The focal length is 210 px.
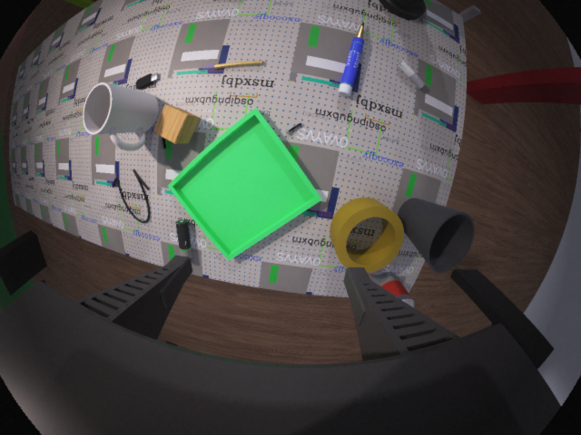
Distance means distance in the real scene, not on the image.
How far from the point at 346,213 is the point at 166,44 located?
15.77 inches

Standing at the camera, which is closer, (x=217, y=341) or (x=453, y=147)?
(x=453, y=147)

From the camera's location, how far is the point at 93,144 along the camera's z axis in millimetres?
258

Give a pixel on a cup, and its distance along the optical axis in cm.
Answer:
[447,238], 24.9 cm

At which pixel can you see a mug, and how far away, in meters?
(122,113), 0.175 meters

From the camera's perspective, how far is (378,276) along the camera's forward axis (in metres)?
0.35

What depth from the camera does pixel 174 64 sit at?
0.733 feet

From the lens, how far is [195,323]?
130.1 cm

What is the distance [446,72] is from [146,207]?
58.1cm

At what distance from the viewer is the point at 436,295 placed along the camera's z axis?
1.22 meters

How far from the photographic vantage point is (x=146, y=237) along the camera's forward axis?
0.33 m

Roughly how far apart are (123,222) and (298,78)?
1.335 ft

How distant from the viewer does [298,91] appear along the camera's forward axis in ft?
0.81

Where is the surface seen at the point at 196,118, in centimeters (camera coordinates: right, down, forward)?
(-13.2, -14.0, 24.6)

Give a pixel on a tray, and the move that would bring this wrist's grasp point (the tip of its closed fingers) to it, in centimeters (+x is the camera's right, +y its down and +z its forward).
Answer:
(243,186), offset (-5.6, -7.1, 19.8)

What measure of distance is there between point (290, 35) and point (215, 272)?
0.41 metres

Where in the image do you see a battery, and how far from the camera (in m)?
(183, 238), 0.302 m

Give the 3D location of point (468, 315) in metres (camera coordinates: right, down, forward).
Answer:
(1.827, 1.009, 1.367)

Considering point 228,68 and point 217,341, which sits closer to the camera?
point 228,68

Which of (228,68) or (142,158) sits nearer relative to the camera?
(228,68)

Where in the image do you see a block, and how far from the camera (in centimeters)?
(176, 124), 22.1 centimeters

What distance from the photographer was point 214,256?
33.5 cm

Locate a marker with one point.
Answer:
[352, 62]
